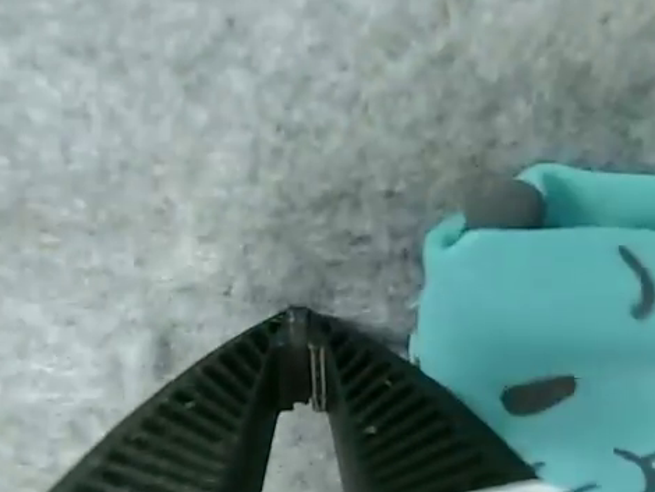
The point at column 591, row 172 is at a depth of 9.9 centimetres.
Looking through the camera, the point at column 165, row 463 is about 8.8 centimetres away.
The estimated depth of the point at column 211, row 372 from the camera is 10.4 centimetres.
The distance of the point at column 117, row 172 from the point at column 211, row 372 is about 3.6 centimetres.
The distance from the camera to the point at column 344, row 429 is 9.7 centimetres.
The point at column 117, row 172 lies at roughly 10.2 centimetres from the camera.
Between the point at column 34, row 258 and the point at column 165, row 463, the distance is 4.5 centimetres.
